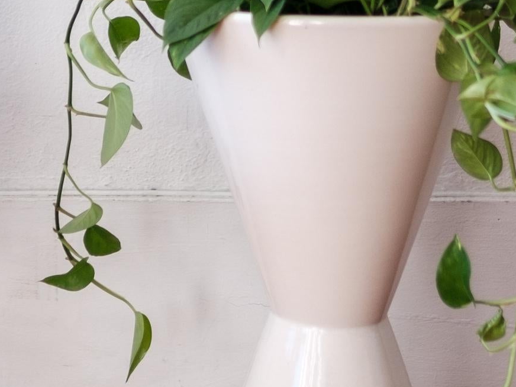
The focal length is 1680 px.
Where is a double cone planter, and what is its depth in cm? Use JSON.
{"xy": [325, 373], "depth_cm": 148.4}
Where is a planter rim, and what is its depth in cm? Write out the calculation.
Pixel: (328, 20)
Endpoints: (222, 20), (439, 22)
Span in pixels = sqrt((439 - 222)^2 + (22 - 20)^2) = 217 px
Actual span ≈ 17.8 cm
Depth = focal length * actual span / span in pixels = 1680 * 17.8 / 217 = 137.8 cm
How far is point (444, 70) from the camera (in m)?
1.386
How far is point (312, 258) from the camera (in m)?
1.465
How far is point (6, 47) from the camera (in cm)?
180.5
